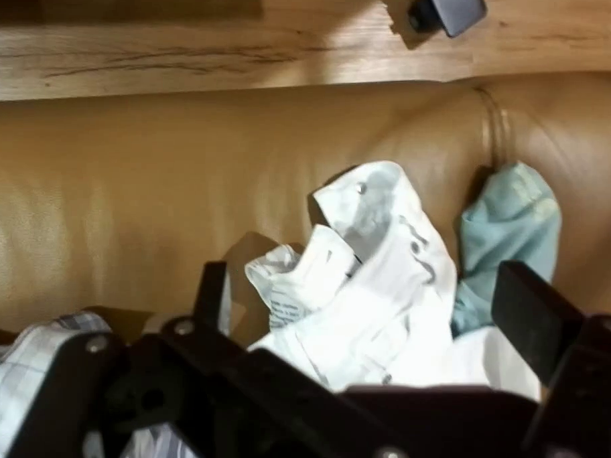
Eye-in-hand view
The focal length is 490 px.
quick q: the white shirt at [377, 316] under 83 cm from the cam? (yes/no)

yes

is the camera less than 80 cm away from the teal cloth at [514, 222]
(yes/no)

yes

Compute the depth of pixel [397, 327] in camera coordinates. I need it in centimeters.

36.7 cm

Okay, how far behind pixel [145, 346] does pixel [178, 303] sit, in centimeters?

25.7 cm

